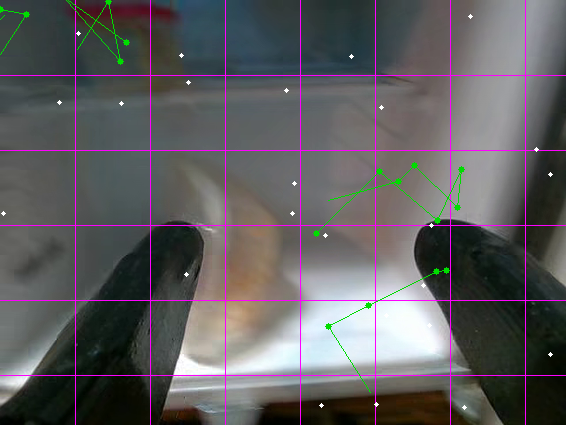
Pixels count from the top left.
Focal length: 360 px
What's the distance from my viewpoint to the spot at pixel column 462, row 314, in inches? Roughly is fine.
3
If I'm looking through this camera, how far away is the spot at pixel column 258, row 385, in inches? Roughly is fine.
10
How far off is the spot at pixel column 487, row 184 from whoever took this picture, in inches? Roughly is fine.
8
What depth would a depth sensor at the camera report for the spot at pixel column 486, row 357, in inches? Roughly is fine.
3
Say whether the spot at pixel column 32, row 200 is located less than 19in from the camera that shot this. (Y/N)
Y
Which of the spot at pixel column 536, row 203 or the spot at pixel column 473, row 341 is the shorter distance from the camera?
spot at pixel column 473, row 341
